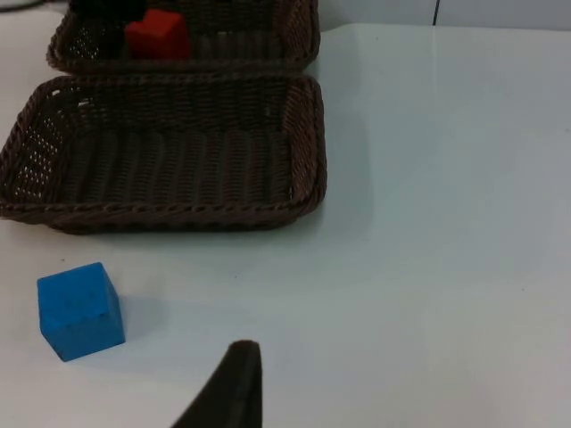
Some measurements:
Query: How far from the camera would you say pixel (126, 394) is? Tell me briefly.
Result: Approximately 41.4 cm.
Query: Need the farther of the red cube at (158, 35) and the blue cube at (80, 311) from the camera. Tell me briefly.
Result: The farther one is the red cube.
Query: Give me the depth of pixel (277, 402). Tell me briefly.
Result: It's about 40.4 cm away.
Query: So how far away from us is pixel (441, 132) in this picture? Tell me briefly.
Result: Approximately 59.1 cm.
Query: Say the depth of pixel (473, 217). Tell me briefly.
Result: 51.2 cm, roughly.
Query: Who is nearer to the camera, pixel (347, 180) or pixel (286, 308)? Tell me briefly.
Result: Looks like pixel (286, 308).
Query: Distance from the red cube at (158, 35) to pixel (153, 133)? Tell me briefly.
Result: roughly 11.4 cm
